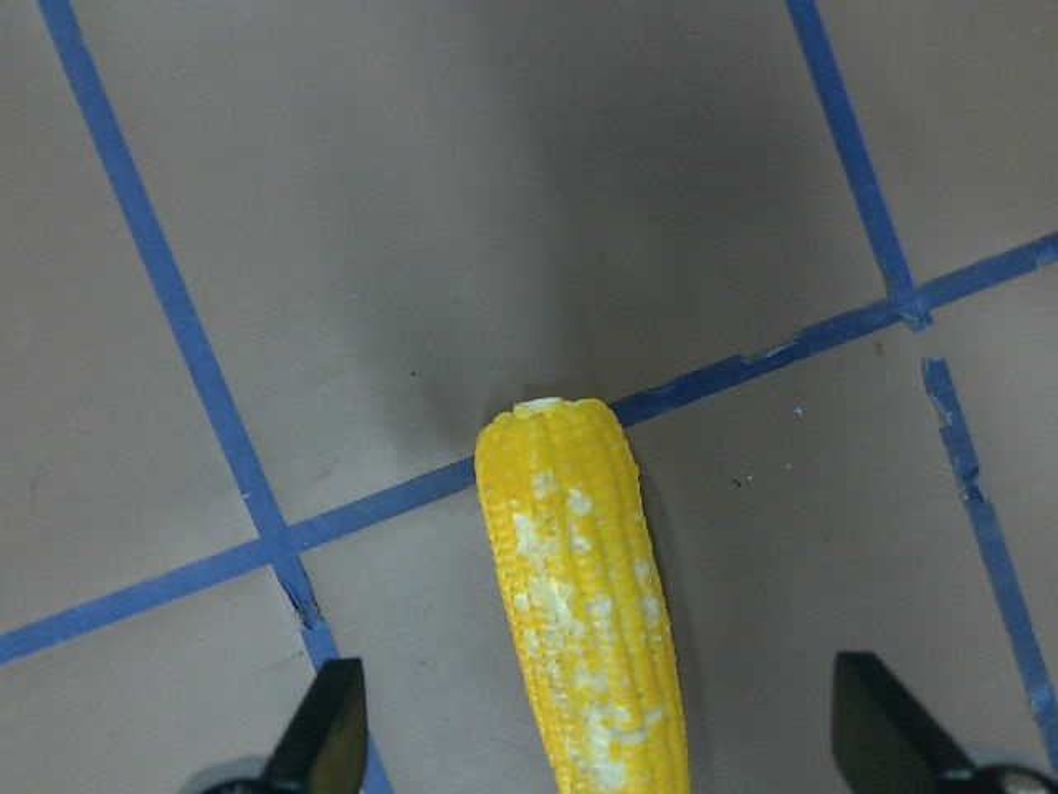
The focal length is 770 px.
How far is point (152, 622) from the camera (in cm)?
26.7
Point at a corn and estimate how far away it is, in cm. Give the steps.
Position in the image: (579, 579)
Edges: (508, 618), (660, 586)
Apparent size = sqrt((660 - 508)^2 + (618 - 586)^2) = 155 px
Physical size: about 4.8 cm
Distance = focal length * physical size / apparent size = 770 * 4.8 / 155 = 23.8 cm
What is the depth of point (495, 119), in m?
0.261
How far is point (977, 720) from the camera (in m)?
0.282
